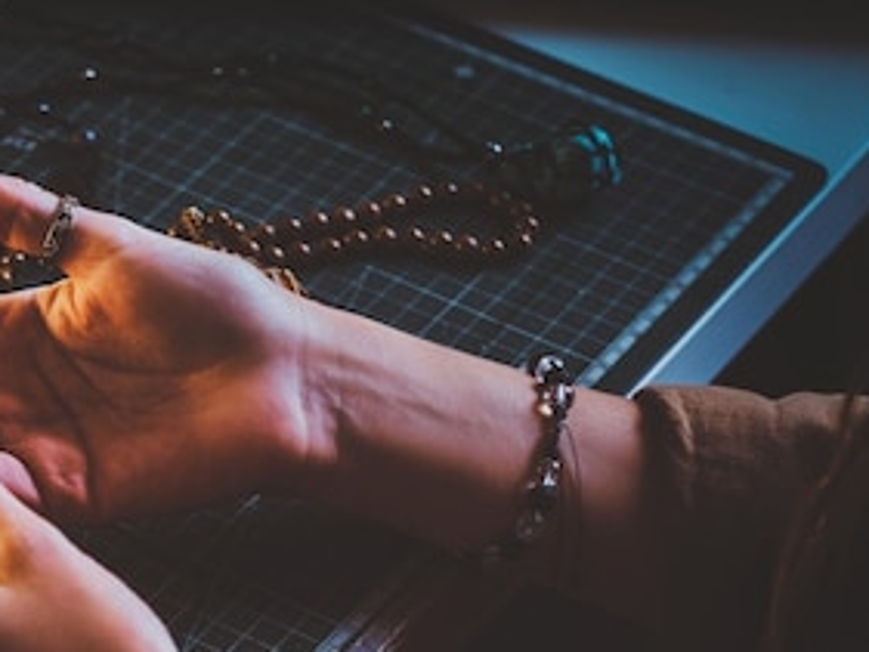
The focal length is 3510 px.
(1) Checking: how far is the surface at 555,421 from my camera right now?
Solution: Along the camera's viewing axis, the surface at 555,421 is 101.9 cm out.
(2) Estimate how far from the lens the surface at 666,424 is.
Solution: In this image, the depth of the surface at 666,424 is roughly 101.1 cm.
(3) What's the depth of the beaded bracelet located at 542,461 in this frame?
Solution: The picture puts the beaded bracelet located at 542,461 at a depth of 101.2 cm.
(4) How much distance lies between the surface at 666,424 and the beaded bracelet located at 542,461, point to point?
Solution: Straight-line distance, the surface at 666,424 to the beaded bracelet located at 542,461: 3.7 cm.
(5) Please tell me the depth of the surface at 406,492 as seen from the camera.
Solution: From where the picture was taken, the surface at 406,492 is about 101.2 cm away.
(6) Quick one: depth of the surface at 601,557?
Solution: The camera's distance to the surface at 601,557 comes out to 101.6 cm.
(7) Distance, the surface at 406,492 to the surface at 601,557?
Solution: The straight-line distance between the surface at 406,492 and the surface at 601,557 is 6.0 cm.
